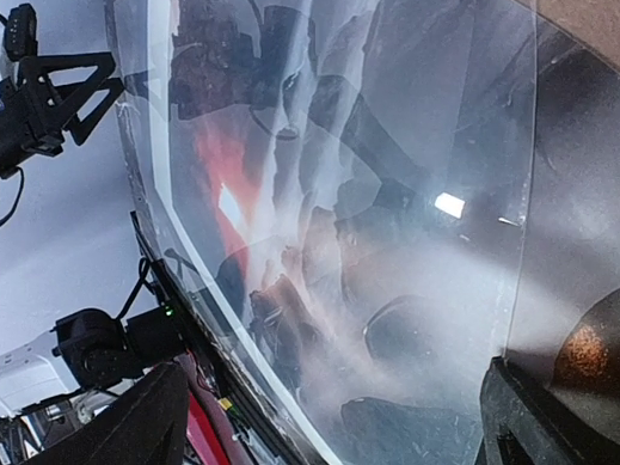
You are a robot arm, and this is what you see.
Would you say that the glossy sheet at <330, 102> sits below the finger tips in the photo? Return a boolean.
false

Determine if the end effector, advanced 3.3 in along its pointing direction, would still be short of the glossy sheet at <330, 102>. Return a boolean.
false

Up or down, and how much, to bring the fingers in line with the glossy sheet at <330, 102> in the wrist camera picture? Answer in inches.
2.3 up

